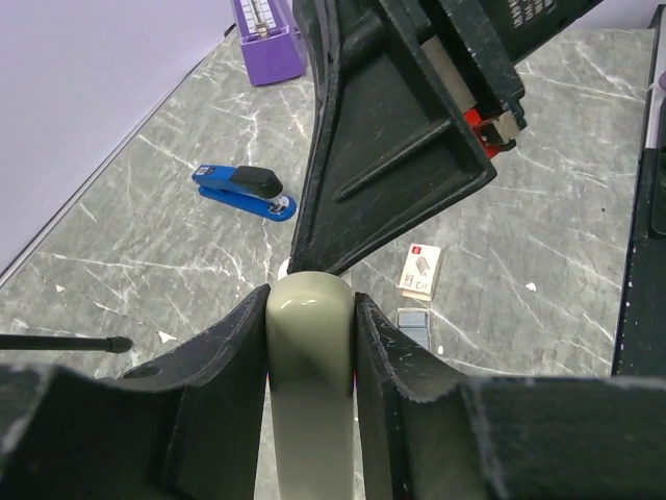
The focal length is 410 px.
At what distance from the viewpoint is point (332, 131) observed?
0.138 metres

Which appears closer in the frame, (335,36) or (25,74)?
(335,36)

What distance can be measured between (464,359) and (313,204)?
0.275 metres

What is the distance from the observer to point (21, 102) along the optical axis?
54.9 cm

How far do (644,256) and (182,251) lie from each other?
19.61 inches

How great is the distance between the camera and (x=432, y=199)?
14.5 cm

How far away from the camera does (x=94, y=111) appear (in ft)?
2.092

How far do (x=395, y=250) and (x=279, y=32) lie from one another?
1.324ft

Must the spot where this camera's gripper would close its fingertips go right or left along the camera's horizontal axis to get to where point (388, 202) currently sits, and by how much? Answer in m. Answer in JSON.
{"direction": "right", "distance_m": 0.027}

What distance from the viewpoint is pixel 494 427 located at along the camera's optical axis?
34mm

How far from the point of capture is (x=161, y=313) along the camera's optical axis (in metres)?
0.470

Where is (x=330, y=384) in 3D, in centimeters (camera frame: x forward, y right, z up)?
(12.6, 0.0, -4.1)

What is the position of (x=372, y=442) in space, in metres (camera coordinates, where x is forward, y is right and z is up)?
(0.094, 0.009, -0.044)

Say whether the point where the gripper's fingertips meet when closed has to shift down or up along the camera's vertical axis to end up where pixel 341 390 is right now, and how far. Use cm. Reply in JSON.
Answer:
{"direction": "down", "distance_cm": 2.5}

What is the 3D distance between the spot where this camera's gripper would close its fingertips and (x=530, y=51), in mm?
124

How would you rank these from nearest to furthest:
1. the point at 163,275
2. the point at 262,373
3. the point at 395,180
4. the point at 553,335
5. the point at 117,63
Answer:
the point at 262,373
the point at 395,180
the point at 553,335
the point at 163,275
the point at 117,63

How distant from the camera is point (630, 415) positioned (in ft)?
0.105

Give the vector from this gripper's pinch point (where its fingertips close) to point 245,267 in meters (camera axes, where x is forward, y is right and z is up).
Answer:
(0.328, -0.095, 0.001)

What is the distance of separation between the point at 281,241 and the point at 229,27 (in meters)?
0.581

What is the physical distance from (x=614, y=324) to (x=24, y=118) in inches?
29.25

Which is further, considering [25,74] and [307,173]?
[25,74]

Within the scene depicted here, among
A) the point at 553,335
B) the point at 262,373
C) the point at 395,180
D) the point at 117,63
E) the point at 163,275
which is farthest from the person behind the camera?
the point at 117,63

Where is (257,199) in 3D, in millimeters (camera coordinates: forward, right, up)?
(513, -93, 67)

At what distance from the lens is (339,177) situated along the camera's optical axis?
14.5cm

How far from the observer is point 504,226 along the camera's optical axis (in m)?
0.426

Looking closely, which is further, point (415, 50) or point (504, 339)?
point (504, 339)
